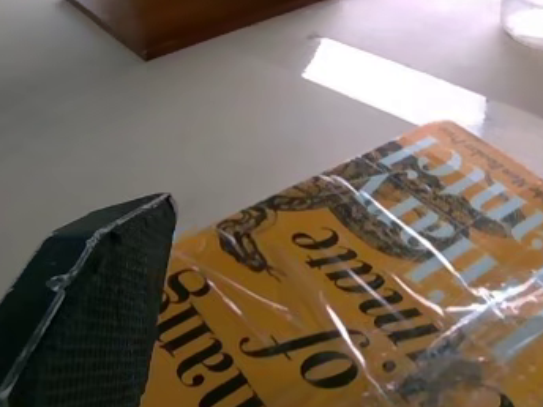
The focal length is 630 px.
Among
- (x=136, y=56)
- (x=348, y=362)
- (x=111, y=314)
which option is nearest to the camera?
(x=111, y=314)

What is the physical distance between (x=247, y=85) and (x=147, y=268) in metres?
0.297

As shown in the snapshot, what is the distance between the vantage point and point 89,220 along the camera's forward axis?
89 mm

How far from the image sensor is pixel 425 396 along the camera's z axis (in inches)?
7.44

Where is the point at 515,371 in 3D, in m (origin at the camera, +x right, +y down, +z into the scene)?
(0.076, 0.052, 0.192)

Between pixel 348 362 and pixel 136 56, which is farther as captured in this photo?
pixel 136 56

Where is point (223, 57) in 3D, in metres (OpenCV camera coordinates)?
(-0.032, -0.098, 0.416)

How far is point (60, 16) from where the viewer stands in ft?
1.571

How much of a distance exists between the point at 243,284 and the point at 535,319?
10.1 centimetres

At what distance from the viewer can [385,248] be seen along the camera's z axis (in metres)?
0.238

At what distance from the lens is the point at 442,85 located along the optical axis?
1.218 ft

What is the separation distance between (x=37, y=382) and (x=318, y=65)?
0.353 m

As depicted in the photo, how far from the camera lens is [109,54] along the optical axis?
42.8cm

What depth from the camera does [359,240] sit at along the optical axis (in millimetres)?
241

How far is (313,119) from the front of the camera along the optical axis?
34.1cm

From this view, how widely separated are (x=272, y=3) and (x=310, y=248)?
0.911 feet

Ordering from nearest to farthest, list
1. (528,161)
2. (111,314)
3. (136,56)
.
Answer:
(111,314), (528,161), (136,56)

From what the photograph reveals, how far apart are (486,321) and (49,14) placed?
1.346 feet

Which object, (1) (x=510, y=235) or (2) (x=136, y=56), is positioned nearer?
(1) (x=510, y=235)

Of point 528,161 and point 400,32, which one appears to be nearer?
point 528,161

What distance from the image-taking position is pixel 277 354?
20.5 centimetres

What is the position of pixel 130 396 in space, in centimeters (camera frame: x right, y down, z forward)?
(-1.8, 2.5, 8.8)

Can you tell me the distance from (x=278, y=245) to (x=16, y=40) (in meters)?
0.312
